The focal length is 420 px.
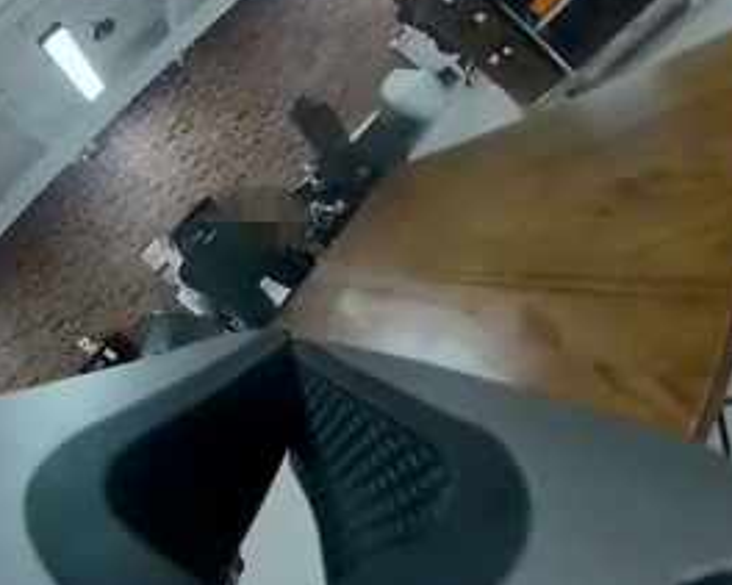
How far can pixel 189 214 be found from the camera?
1.738 meters

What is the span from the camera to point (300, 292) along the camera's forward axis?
1012 mm

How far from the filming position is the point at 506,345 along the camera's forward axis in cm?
38.0

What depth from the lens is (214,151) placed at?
322.1 centimetres

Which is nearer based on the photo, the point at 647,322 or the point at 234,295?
the point at 647,322

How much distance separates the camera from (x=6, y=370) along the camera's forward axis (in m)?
2.853

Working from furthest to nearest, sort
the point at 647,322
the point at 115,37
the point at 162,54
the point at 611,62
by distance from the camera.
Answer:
the point at 162,54, the point at 115,37, the point at 611,62, the point at 647,322

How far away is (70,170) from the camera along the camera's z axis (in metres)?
2.809

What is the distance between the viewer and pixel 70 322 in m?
2.991

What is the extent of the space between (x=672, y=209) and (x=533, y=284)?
136mm

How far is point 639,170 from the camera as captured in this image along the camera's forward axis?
1.128 ft

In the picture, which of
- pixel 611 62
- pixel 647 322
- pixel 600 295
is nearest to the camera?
pixel 647 322

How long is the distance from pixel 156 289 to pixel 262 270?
181.9cm

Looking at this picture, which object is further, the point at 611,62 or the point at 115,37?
the point at 115,37

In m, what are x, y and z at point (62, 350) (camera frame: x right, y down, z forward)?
(-2.371, 0.642, 2.996)

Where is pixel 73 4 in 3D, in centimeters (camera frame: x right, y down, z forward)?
(-182.1, -165.8, 174.2)

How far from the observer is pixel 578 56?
1528 millimetres

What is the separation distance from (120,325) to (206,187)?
1347 mm

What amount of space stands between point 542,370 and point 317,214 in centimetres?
210.8

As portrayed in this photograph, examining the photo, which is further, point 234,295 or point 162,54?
point 162,54

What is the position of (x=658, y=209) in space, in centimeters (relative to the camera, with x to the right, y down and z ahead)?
(23.3, -4.8, 30.8)

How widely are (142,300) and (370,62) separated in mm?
3008

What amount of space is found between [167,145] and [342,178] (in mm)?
1875
